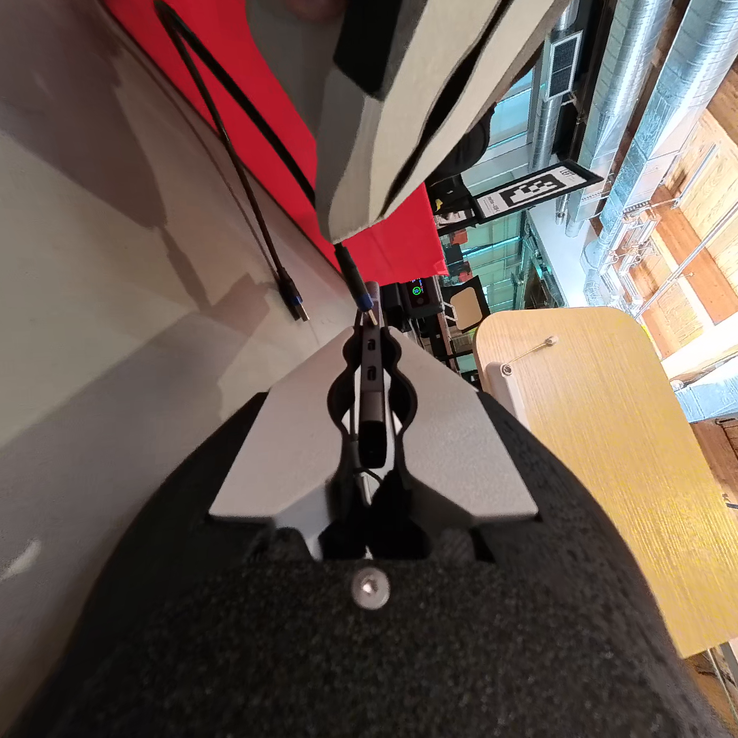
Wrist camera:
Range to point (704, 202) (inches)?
about 129.1 in

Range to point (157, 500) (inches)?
about 2.7 in

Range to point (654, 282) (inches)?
about 176.3 in

